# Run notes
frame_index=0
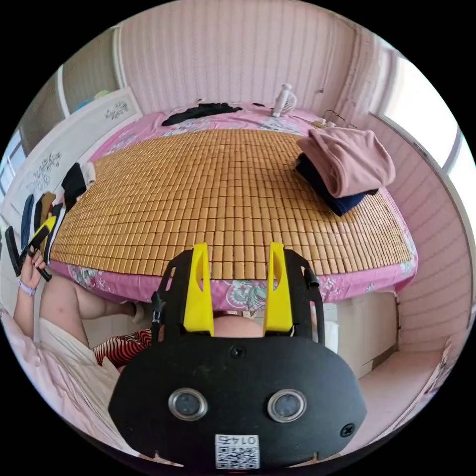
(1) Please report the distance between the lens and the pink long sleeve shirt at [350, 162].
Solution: About 10.6in from the camera.
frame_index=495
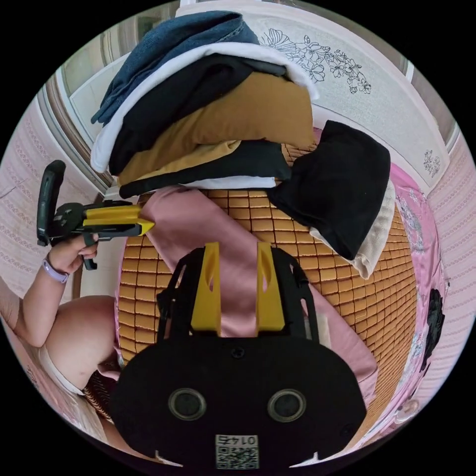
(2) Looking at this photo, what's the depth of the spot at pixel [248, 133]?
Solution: Looks like 4.3in.
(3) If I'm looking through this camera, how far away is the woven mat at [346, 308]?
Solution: Close to 7.9in.
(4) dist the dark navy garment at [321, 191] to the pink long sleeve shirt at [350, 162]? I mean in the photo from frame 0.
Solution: approx 5.6in
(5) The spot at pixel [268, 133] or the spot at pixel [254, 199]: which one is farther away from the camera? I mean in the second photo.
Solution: The spot at pixel [254, 199].
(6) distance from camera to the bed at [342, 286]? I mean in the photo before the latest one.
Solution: Estimated at 11.5in.
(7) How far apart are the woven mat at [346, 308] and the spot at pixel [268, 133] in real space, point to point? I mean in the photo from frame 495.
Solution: ~12.1in
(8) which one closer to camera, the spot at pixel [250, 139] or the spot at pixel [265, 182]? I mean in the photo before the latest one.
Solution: The spot at pixel [265, 182] is in front.
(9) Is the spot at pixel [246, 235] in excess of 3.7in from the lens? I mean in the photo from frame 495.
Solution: Yes.
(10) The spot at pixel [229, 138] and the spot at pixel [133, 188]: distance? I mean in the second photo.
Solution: About 8.7in apart.
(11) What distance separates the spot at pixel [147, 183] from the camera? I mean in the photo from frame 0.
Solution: Close to 17.0in.
